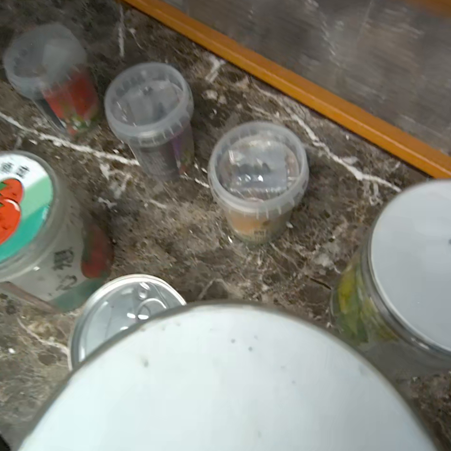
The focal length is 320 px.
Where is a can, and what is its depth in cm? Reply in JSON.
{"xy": [133, 296], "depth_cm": 20.1}
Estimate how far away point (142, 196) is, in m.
0.300
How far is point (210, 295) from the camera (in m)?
0.259
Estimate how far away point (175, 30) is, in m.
0.359
